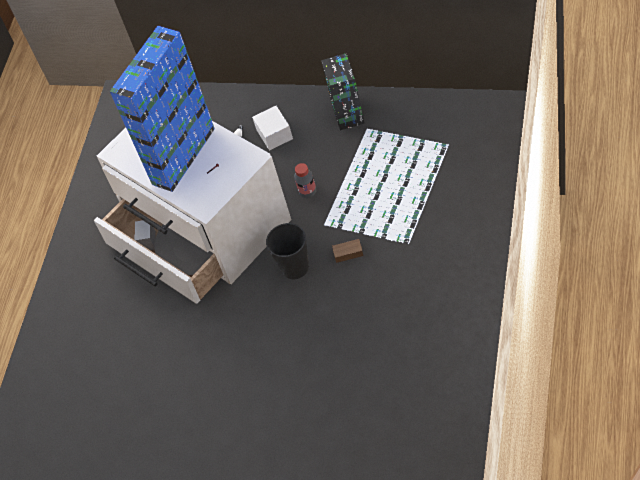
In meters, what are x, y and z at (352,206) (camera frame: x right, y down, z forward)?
(0.076, -0.079, 3.013)

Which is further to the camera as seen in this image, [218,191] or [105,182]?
[105,182]

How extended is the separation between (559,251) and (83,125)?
5.433 feet

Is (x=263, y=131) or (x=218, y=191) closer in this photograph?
(x=218, y=191)

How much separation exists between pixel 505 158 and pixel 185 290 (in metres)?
0.811

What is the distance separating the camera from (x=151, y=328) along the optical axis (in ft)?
9.556

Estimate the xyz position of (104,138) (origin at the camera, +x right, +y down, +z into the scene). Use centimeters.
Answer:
(-54.8, -25.8, 326.2)

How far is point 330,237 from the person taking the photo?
297.4 cm

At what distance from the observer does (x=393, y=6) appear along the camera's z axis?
3.267 meters

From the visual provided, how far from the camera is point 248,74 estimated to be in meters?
3.594

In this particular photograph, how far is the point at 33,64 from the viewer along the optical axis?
4.485 meters

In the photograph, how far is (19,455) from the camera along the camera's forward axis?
2783 millimetres

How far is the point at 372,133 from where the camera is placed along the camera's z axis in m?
3.128

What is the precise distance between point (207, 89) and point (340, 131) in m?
0.391

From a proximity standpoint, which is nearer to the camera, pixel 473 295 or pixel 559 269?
pixel 473 295

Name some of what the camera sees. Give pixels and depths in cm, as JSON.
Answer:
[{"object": "block", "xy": [145, 234], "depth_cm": 298.4}]

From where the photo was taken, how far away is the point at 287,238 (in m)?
2.909

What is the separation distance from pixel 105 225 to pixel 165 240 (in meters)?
0.146
